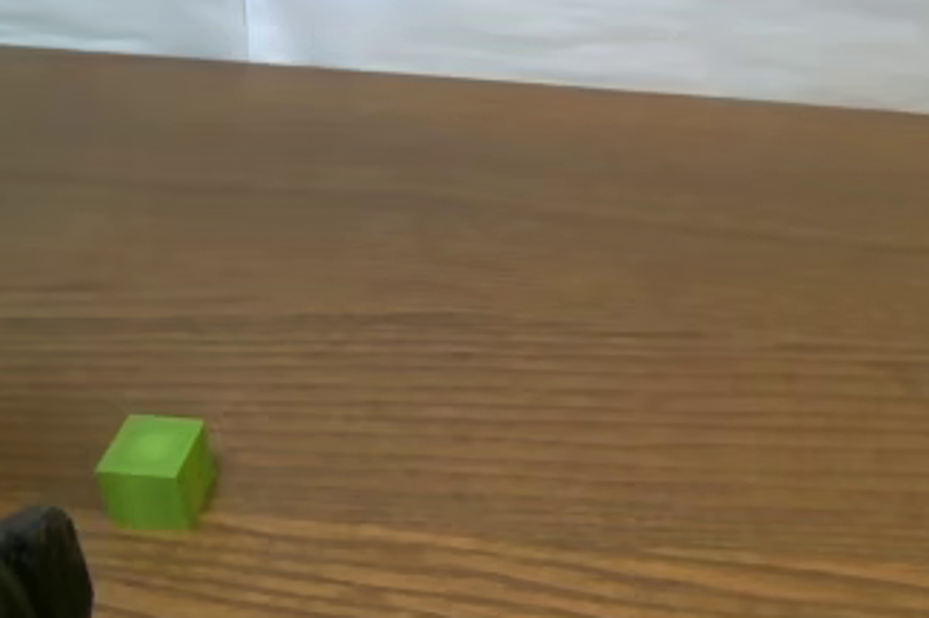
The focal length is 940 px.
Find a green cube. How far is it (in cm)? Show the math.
Location: (158, 462)
Endpoints: (98, 472), (212, 472)
Span in the image = 212 - 98 = 114 px
True span ≈ 3.6 cm
Distance = focal length · true span / span in the image = 940 · 3.6 / 114 = 29.7 cm
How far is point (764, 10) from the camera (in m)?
0.60
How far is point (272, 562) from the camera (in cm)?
30.0
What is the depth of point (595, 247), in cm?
46.8
